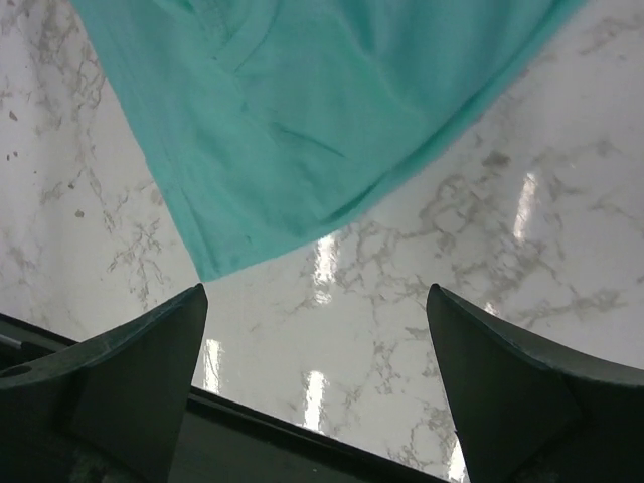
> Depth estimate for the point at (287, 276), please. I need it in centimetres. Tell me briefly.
The depth of the point at (287, 276) is 28.5 centimetres.
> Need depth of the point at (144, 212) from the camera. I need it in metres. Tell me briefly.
The camera sees the point at (144, 212) at a depth of 0.319 metres.
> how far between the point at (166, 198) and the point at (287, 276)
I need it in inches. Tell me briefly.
The straight-line distance between the point at (166, 198) and the point at (287, 276) is 4.5 inches.
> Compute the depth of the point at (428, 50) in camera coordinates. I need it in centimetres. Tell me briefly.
Measured from the camera, the point at (428, 50) is 19.4 centimetres away.
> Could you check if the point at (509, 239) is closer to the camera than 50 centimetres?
Yes
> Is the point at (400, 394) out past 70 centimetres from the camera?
No
